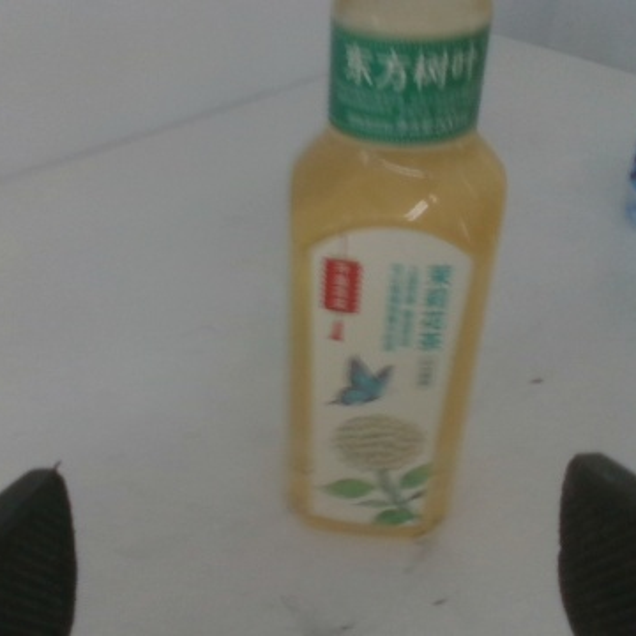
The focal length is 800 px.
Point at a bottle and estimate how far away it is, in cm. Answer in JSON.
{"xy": [398, 186], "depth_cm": 20.5}
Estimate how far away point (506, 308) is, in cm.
40.0
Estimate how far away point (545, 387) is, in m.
0.352
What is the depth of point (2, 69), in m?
0.474
